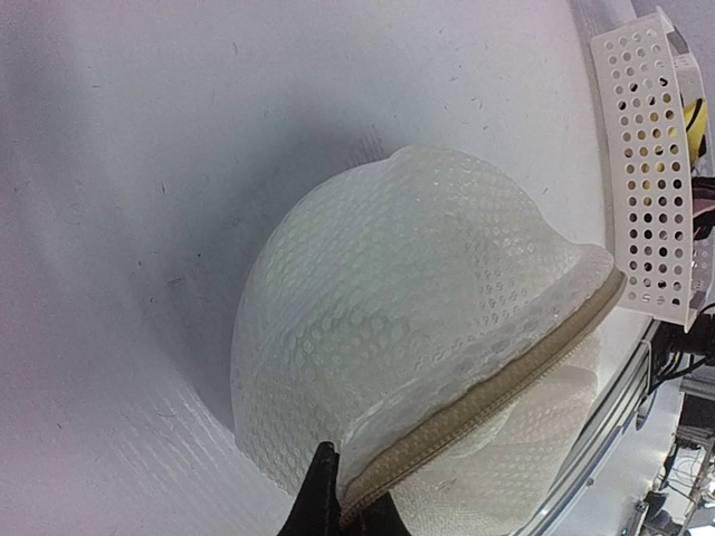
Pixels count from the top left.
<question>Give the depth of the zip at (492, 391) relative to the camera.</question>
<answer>6.7 cm</answer>
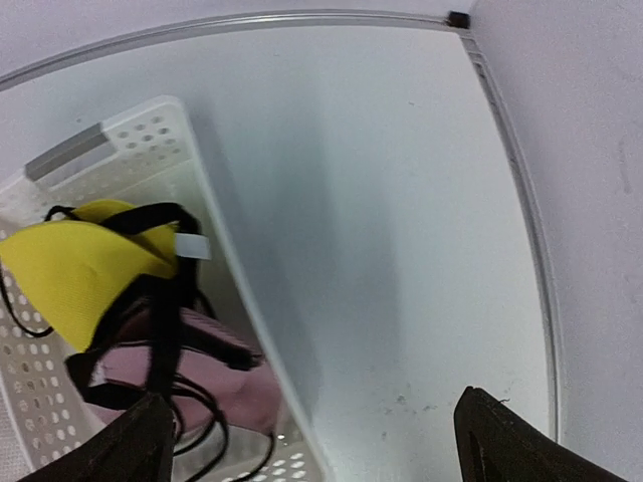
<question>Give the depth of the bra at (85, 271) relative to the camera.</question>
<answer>21.2 cm</answer>
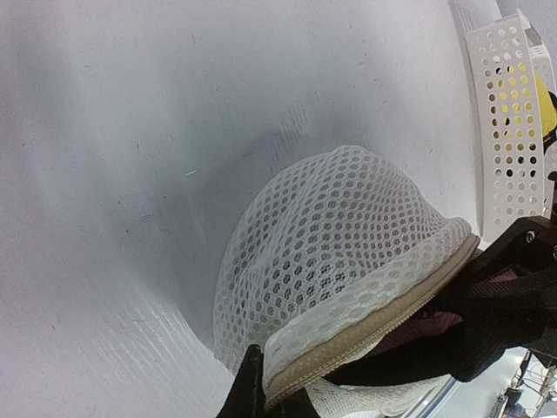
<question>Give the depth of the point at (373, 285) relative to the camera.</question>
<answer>7.5 cm</answer>
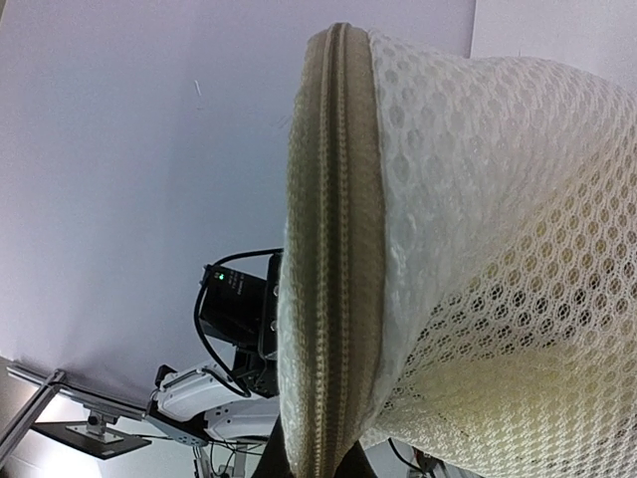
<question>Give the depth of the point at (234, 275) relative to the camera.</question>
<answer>29.8 cm</answer>
